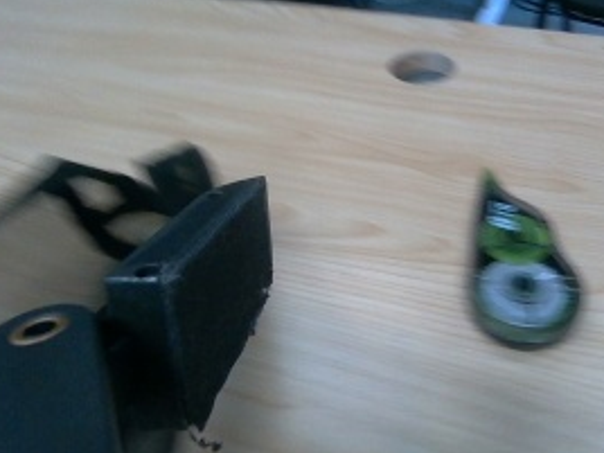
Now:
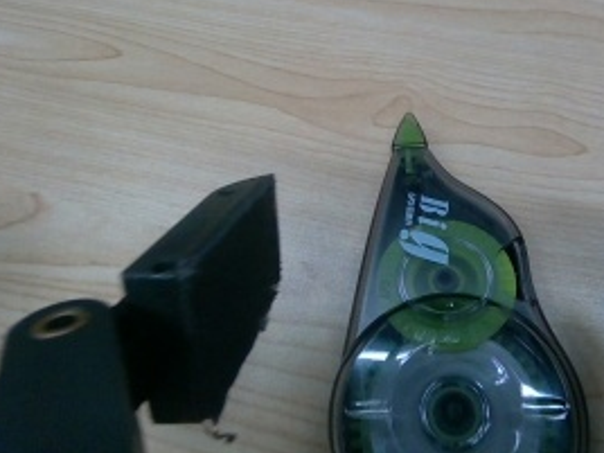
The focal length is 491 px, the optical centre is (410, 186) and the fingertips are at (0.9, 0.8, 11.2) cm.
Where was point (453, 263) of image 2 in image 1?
[523, 230]
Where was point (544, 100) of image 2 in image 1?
[556, 165]
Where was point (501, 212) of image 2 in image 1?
[543, 214]
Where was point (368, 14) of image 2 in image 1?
[453, 119]
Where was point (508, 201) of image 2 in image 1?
[544, 211]
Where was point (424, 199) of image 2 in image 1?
[502, 204]
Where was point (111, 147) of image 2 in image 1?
[321, 184]
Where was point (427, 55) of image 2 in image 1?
[489, 141]
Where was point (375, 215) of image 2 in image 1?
[475, 213]
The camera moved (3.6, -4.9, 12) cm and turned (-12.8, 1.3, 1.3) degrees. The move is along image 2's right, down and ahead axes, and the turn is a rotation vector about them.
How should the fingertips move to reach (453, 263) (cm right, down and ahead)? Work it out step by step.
Same point in image 1: (523, 230)
Lens distortion: small
With the camera's turn undone = (523, 230) rotated by (12.8, -1.3, -1.3) degrees = (512, 117)
Shift in y = 117 - 263 = -146 px
Pixels from centre = 117 - 186 = -69 px
Depth = (focal length × move down - pixels from centre × move ahead) / shift = (491 × (-4.9) - (-69) × 12) / (-146) = (-2405.9 - (-828)) / (-146) = -1577.9 / (-146) = 10.8 cm
Right of the camera = (x - centre x) × depth / focal length = (453 - 410) × 10.8 / 491 = 0.9 cm
Down from the camera = (y - centre y) × depth / focal length = (263 - 186) × 10.8 / 491 = 1.7 cm
Offset = (right, down, depth) - fingertips = (0.9, 1.7, 10.8) - (0.9, 0.8, 11.2) = (0.0, 0.9, -0.4) cm
Between the fingers? yes
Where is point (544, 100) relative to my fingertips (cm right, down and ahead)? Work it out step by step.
Same point in image 1: (556, 165)
Lens distortion: small
With the camera's turn undone = (556, 165) rotated by (12.8, -1.3, -1.3) degrees = (547, 49)
Shift in y = 49 - 100 = -51 px
Pixels from centre = 49 - 186 = -137 px
Depth = (focal length × move down - pixels from centre × move ahead) / shift = (491 × (-4.9) - (-137) × 12) / (-51) = (-2405.9 - (-1644)) / (-51) = -761.9 / (-51) = 14.9 cm
Right of the camera = (x - centre x) × depth / focal length = (544 - 410) × 14.9 / 491 = 4.1 cm
Down from the camera = (y - centre y) × depth / focal length = (100 - 186) × 14.9 / 491 = -2.6 cm
Offset = (right, down, depth) - fingertips = (4.1, -2.6, 14.9) - (0.9, 0.8, 11.2) = (3.2, -3.4, 3.7) cm
Between the fingers? no
